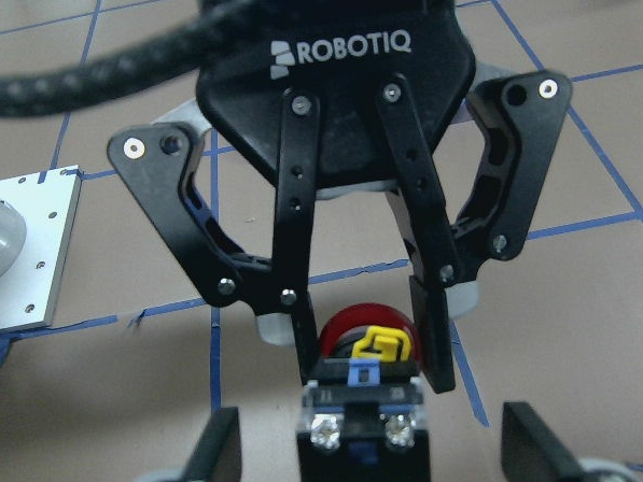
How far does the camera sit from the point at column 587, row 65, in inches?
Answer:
Estimated at 27.2 in.
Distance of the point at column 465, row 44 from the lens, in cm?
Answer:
The camera is 14.5 cm from the point at column 465, row 44.
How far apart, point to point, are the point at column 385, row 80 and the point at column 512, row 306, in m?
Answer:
I get 0.406 m.
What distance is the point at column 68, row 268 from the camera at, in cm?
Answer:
About 61.2 cm.
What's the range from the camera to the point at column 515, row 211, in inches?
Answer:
6.4 in, roughly.
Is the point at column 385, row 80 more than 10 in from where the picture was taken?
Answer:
No
